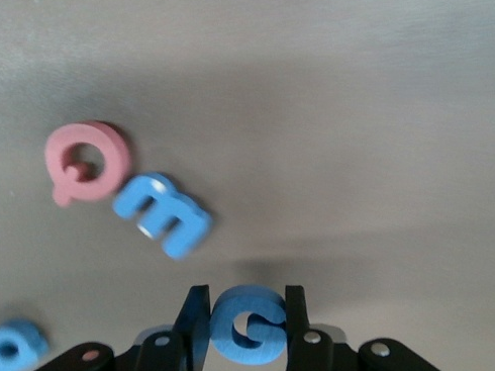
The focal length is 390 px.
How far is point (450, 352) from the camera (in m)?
0.187
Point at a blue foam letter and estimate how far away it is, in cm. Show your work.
Location: (172, 207)
Endpoints: (127, 185), (198, 241)
Span in the image = sqrt((198 - 127)^2 + (241 - 185)^2) = 90 px
True span: about 3.8 cm
Distance from the camera = focal length * true span / span in the image = 390 * 3.8 / 90 = 16.5 cm
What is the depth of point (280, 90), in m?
0.157
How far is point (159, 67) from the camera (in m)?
0.156
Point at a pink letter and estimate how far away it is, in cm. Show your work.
Location: (73, 183)
Endpoints: (47, 169), (129, 153)
Span in the image = sqrt((129 - 47)^2 + (169 - 153)^2) = 84 px
True span: about 3.4 cm
Distance from the camera = focal length * true span / span in the image = 390 * 3.4 / 84 = 15.8 cm
